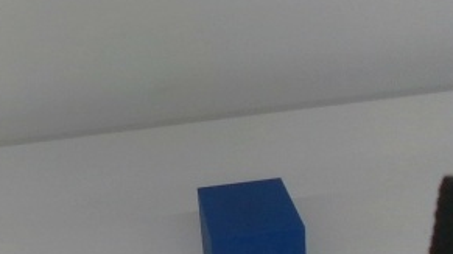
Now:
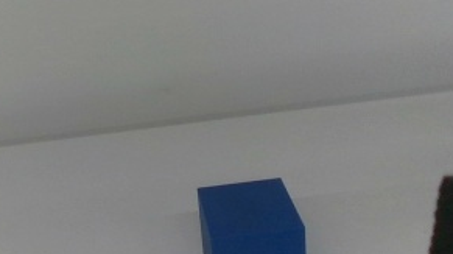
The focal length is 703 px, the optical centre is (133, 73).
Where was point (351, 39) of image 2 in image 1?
[351, 39]
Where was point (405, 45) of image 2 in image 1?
[406, 45]
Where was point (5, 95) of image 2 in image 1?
[5, 96]
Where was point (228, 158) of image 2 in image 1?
[228, 158]
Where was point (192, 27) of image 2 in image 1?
[192, 27]
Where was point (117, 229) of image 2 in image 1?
[117, 229]
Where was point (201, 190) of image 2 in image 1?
[201, 190]
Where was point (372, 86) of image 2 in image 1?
[373, 86]
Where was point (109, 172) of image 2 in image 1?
[109, 172]
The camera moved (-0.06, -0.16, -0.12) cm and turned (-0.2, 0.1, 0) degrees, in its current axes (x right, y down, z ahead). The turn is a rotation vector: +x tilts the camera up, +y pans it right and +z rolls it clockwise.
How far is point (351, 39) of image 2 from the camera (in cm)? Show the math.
Match in image 1: (351, 39)
Lens distortion: small
Without the rotation = (351, 39) rotated by (0.2, -0.1, 0) degrees = (350, 37)
Disparity in y = 37 − 39 = -2 px, too small to triangulate
Estimated depth ≈ 62.9 cm
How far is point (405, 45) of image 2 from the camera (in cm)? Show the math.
Match in image 1: (406, 45)
Lens distortion: small
Without the rotation = (406, 45) rotated by (0.2, -0.1, 0) degrees = (405, 43)
Disparity in y = 43 − 45 = -2 px, too small to triangulate
Estimated depth ≈ 63.4 cm
